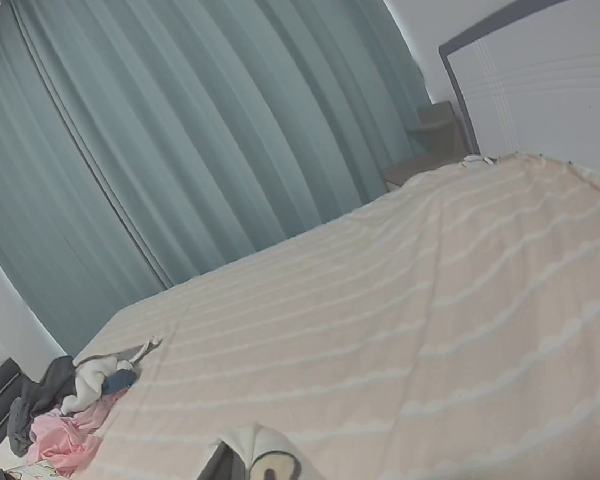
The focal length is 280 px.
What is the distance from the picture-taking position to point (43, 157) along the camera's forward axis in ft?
4.277

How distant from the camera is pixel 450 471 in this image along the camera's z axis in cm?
19.8

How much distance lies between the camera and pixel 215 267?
1555 mm

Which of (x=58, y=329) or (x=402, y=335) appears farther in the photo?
(x=58, y=329)

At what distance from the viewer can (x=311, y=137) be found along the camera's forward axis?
132.4 centimetres

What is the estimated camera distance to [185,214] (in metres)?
1.452

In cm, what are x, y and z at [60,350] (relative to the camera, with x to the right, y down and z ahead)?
(-225.7, 98.0, 184.3)

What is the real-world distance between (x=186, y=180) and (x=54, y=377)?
1.143m

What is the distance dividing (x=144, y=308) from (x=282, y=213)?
0.853 m

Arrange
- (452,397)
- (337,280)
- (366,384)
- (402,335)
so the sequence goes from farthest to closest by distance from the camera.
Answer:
(337,280) > (402,335) > (366,384) > (452,397)

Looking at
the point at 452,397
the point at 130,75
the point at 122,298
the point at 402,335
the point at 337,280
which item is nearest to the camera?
the point at 452,397

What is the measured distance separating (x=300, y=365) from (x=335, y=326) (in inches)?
4.12

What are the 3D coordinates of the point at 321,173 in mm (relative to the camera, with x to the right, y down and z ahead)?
(107, -324, 1383)

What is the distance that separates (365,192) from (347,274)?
0.889 metres

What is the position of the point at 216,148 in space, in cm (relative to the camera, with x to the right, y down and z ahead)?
(-40.4, -46.8, 133.6)

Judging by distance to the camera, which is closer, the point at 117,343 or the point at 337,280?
the point at 337,280

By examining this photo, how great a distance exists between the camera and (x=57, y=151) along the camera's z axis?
1.298 m

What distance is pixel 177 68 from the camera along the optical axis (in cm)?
119.4

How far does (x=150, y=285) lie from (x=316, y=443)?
165.5cm

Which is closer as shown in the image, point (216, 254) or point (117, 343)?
point (117, 343)

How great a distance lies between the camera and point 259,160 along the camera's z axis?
135.7 centimetres

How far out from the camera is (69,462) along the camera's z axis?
1.002 ft

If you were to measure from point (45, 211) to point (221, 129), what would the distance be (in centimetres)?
140.7
